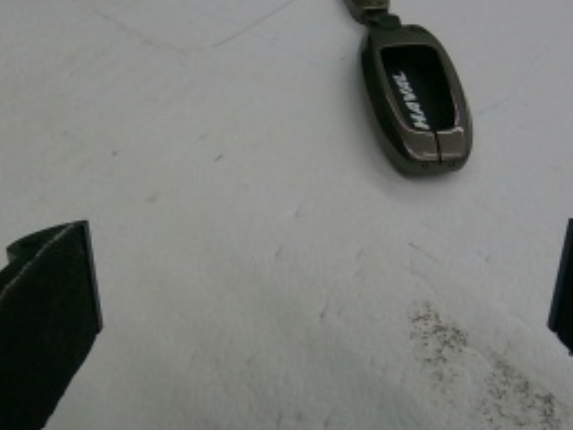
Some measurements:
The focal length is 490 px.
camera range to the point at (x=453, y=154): 18.2 centimeters
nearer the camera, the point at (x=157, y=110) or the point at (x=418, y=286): the point at (x=418, y=286)
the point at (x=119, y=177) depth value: 19.2 centimeters
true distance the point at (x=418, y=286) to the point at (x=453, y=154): 5.3 centimeters
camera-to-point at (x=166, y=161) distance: 19.8 centimeters
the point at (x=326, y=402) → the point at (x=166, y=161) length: 11.3 centimeters
